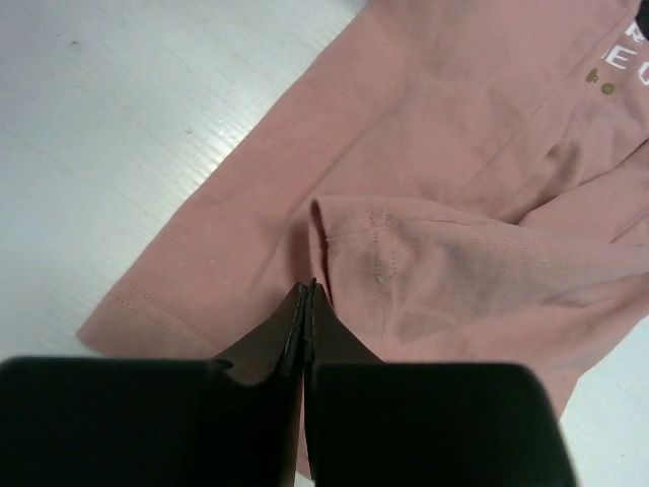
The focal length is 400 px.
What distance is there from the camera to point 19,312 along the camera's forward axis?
0.485ft

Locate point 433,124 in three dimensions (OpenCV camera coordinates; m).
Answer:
(0.053, -0.061, 0.194)

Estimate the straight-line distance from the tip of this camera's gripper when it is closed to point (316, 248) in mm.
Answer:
17

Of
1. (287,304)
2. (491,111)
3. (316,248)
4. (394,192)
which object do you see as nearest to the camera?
(287,304)

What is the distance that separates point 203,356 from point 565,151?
21.3 cm

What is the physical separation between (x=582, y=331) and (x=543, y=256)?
79 mm

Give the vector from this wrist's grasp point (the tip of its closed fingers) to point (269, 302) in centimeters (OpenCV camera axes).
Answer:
(-1.7, 0.6, 1.9)

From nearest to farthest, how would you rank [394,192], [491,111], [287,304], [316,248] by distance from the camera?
[287,304], [316,248], [394,192], [491,111]

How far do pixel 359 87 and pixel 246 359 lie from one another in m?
0.156

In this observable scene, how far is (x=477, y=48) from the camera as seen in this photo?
0.209 m

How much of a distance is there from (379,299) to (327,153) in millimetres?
73

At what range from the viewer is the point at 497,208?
0.205 metres

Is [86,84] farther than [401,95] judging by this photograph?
No

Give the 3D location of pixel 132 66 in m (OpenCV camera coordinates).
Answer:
(-0.081, -0.077, 0.166)

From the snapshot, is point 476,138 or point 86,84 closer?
point 86,84

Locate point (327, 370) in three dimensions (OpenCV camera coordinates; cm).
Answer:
(0.0, 1.0, 3.4)

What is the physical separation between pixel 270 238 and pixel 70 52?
0.111 meters

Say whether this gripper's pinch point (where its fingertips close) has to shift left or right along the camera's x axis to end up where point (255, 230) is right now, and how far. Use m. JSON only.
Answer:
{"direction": "left", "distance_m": 0.024}

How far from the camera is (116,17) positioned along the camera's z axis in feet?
0.543

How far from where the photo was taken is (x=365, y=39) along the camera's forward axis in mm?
197

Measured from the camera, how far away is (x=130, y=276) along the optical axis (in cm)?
15.7

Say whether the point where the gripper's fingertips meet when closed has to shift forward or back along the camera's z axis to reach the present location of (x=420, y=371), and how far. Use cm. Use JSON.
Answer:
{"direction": "back", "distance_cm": 11.6}

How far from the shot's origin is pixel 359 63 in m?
0.195

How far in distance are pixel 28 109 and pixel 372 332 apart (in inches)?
6.40

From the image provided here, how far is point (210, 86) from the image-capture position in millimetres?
175

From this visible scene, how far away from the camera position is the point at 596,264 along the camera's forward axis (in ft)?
0.545

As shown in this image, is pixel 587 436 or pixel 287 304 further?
pixel 587 436
